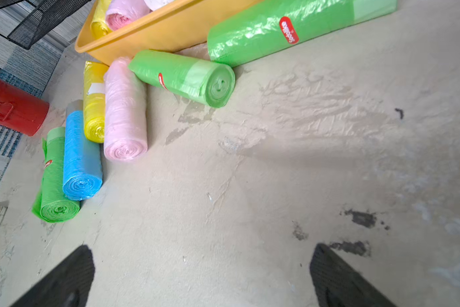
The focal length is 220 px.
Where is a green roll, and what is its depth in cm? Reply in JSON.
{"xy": [203, 80], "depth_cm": 21.0}
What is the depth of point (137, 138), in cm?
26.4
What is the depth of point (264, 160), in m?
0.188
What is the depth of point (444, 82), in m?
0.141
